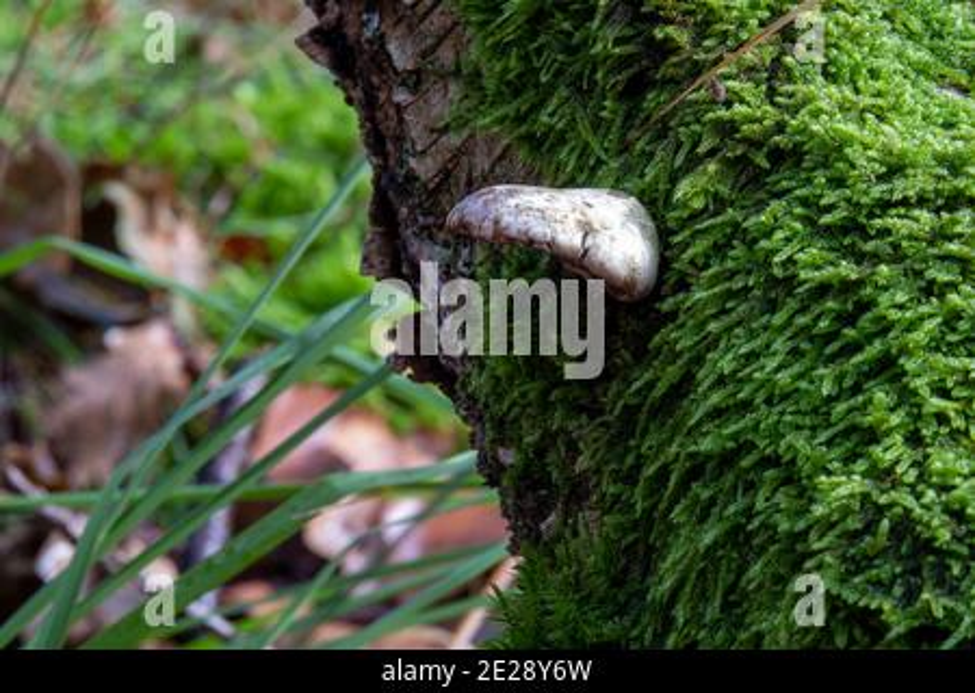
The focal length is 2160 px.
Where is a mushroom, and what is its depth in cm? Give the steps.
Position in the image: (570, 230)
Edges: (460, 202), (659, 256)
Size in pixels = √((659 - 460)² + (256 - 202)²) = 206 px
Physical size ≈ 4.0 cm
Distance = focal length · physical size / size in pixels = 2160 · 4.0 / 206 = 41.9 cm
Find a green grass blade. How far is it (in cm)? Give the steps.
Position in the image: (271, 540)
Edges: (85, 644), (471, 453)
Size in pixels = √((471 - 85)² + (644 - 453)²) = 431 px
Physical size ≈ 10.0 cm
Distance = focal length · physical size / size in pixels = 2160 · 10.0 / 431 = 50.1 cm
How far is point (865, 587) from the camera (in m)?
0.39
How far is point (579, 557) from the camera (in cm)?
44.3
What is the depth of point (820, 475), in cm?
40.2
